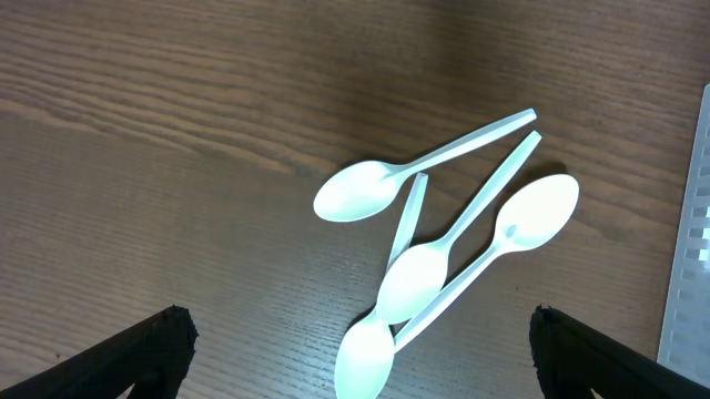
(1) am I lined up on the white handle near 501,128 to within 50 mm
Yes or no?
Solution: no
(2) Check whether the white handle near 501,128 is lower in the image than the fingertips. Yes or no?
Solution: no
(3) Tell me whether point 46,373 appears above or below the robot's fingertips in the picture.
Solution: below
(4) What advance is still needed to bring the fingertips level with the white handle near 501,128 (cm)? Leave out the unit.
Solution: 17.9
